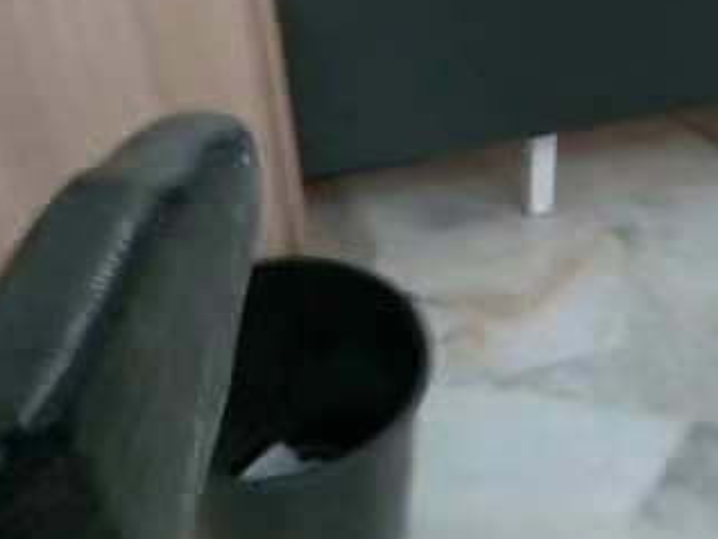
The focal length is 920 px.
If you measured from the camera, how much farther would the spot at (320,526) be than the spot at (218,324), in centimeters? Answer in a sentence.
The additional distance from the camera to the spot at (320,526), beyond the spot at (218,324), is 77.2 cm.
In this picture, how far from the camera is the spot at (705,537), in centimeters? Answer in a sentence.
Seen from the camera, the spot at (705,537) lies at a depth of 101.7 cm.
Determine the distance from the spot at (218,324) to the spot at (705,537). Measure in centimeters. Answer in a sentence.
Between the spot at (218,324) and the spot at (705,537), the distance is 105.4 cm.
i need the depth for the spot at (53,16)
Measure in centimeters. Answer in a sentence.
The spot at (53,16) appears at a camera distance of 86.1 cm.
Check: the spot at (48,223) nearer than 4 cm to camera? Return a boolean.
false
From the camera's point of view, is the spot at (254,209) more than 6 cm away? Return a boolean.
true
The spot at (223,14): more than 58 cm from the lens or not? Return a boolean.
true
